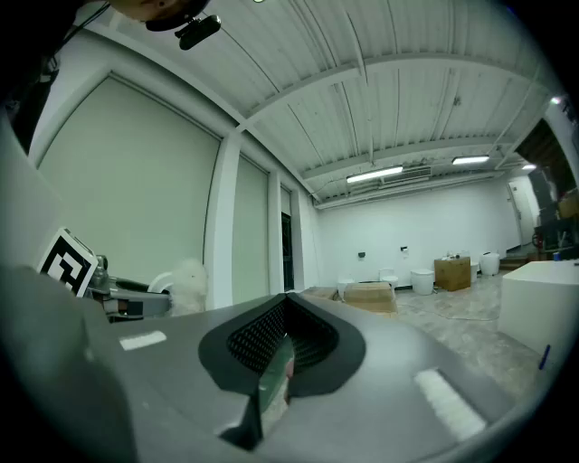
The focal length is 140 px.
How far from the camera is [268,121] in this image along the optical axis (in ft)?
5.148

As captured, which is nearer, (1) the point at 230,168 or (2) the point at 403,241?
(1) the point at 230,168

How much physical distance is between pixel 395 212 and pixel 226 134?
378.8cm

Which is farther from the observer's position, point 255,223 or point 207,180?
point 255,223

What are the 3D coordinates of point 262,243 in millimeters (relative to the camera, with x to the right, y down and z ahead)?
(-368, 233, 1889)

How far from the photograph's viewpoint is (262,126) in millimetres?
1635

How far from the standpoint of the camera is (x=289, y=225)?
2763 mm

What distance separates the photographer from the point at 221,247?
3.736 ft

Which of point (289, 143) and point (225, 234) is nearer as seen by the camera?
point (225, 234)

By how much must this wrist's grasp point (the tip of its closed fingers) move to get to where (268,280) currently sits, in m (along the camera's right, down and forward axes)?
(-0.287, 0.706, 1.738)

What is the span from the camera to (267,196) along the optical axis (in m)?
2.140

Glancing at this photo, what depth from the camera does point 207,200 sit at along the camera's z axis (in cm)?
125.1

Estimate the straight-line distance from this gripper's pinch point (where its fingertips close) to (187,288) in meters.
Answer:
0.143

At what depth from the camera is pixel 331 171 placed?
2.386 metres

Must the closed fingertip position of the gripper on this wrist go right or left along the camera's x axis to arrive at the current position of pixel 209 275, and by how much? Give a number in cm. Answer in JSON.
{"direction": "left", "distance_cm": 68.0}

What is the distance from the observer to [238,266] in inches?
57.68

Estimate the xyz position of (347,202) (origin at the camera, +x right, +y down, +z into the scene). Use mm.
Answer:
(1483, -633, 3263)

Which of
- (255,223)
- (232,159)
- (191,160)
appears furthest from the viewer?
(255,223)

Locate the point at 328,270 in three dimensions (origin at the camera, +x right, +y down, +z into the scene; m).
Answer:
(1.048, 1.152, 3.431)

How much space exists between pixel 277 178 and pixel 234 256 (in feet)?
4.562

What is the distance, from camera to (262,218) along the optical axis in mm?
1974

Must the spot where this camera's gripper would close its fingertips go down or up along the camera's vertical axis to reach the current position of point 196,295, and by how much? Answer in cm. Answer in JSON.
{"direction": "down", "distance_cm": 4.1}

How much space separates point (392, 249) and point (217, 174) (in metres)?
3.708

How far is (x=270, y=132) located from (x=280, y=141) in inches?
8.87

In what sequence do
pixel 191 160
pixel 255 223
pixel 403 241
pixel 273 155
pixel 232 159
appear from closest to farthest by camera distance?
pixel 191 160 → pixel 232 159 → pixel 255 223 → pixel 273 155 → pixel 403 241

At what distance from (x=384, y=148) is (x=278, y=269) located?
2.687 meters

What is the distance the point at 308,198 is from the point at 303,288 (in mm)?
2095
